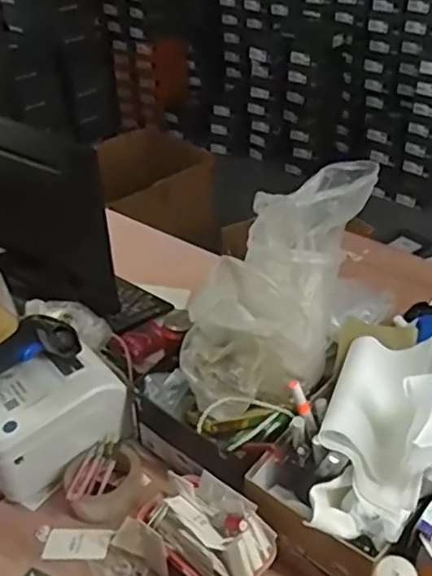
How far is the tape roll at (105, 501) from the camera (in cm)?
84.5
